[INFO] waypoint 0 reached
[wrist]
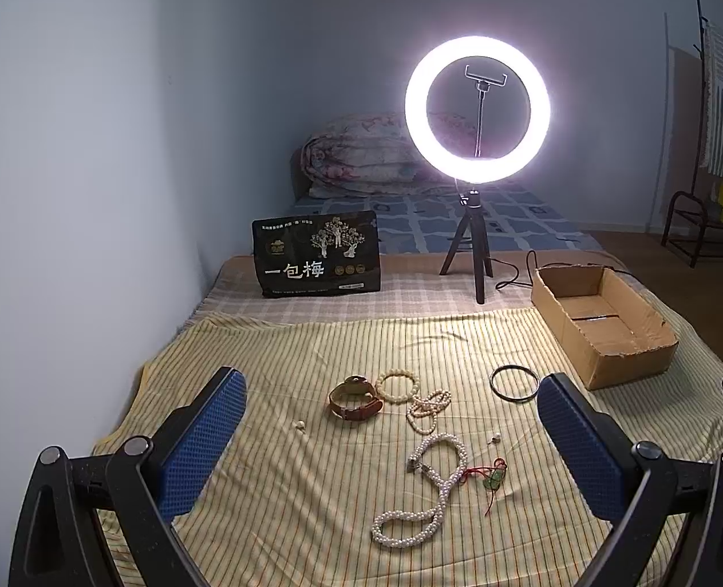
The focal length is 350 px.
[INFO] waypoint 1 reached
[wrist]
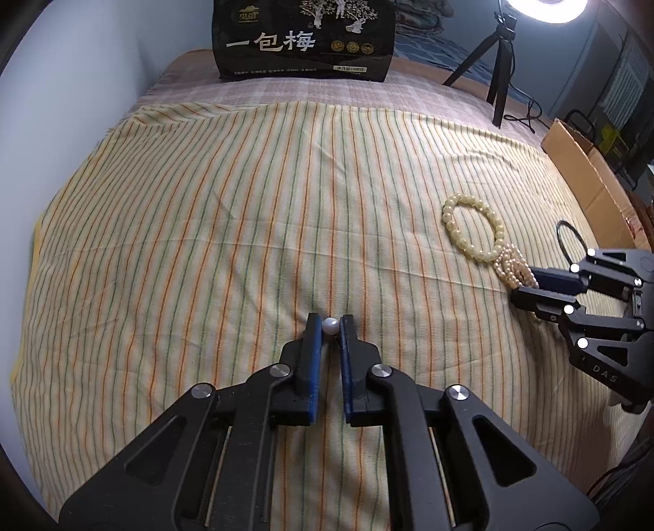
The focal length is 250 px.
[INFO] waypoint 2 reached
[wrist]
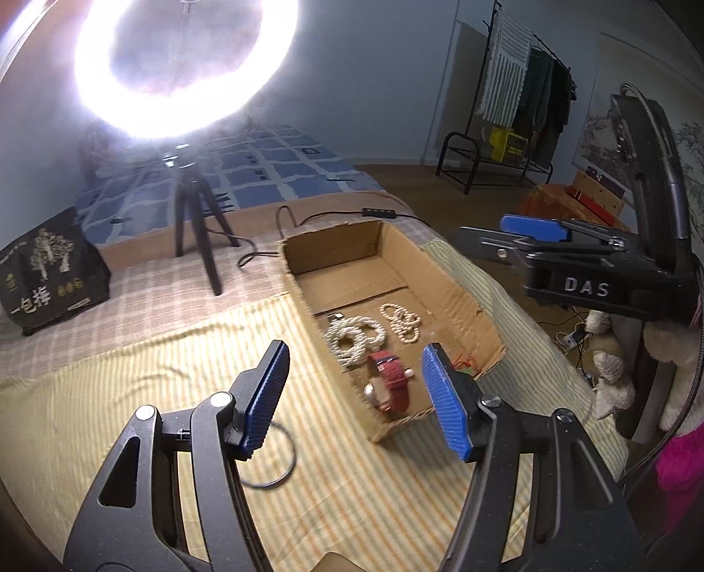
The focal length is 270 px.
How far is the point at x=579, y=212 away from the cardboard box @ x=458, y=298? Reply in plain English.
Best guess: 146.7 cm.
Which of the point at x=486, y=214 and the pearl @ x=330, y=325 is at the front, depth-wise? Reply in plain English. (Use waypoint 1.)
It looks like the pearl @ x=330, y=325 is nearer.
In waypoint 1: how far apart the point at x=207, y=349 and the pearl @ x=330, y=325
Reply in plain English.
I'd say 6.3 cm.
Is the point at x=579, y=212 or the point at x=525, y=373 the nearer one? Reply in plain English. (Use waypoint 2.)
Should be the point at x=525, y=373.
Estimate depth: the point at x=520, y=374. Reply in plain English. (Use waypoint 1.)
Estimated at 11.5 cm.
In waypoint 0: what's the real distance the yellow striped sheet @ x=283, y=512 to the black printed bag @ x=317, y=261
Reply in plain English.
44.8 cm
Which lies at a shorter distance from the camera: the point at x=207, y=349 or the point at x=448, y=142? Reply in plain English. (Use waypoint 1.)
That would be the point at x=207, y=349.
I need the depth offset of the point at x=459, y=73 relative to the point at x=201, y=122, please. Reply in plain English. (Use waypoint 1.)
The point at x=459, y=73 sits 10.7 cm further back.
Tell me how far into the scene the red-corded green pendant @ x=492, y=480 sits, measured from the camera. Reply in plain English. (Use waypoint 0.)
About 31.3 cm from the camera.
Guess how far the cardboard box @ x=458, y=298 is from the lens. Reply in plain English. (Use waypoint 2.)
I'd say 31.2 cm.
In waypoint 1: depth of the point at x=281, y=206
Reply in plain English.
Roughly 15.3 cm from the viewpoint.
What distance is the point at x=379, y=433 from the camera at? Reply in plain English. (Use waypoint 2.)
Looks like 19.9 cm.
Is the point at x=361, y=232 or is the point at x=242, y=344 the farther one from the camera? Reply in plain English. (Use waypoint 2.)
I'd go with the point at x=361, y=232.
